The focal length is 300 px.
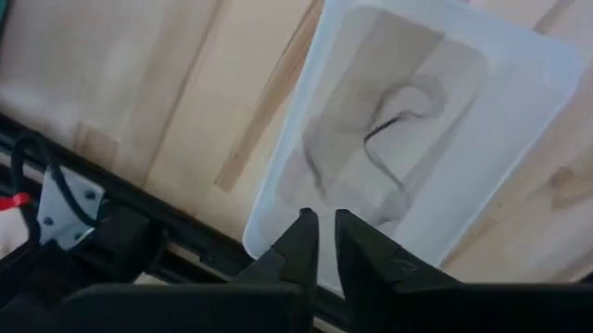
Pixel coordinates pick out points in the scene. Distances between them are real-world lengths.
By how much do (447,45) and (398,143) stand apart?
0.073m

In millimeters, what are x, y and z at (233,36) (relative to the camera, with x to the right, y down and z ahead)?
(-46, -93, 210)

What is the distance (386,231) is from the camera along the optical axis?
263mm

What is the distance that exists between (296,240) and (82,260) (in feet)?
0.674

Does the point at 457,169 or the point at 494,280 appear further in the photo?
the point at 494,280

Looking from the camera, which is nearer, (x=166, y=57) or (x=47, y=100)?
(x=166, y=57)

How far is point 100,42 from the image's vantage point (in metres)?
0.221

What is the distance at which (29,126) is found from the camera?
260 mm

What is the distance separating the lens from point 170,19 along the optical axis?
20.9cm

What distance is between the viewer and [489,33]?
0.190 metres

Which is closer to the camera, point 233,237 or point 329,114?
point 329,114

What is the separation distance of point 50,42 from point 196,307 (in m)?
0.283

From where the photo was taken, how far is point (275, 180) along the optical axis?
0.254m

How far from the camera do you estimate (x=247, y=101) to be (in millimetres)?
228

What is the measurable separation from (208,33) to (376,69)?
0.121m

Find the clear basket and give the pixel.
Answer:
[519, 64]

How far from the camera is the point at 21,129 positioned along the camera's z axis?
0.257 m

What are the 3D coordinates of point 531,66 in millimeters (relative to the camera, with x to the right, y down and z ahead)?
(153, -68, 195)
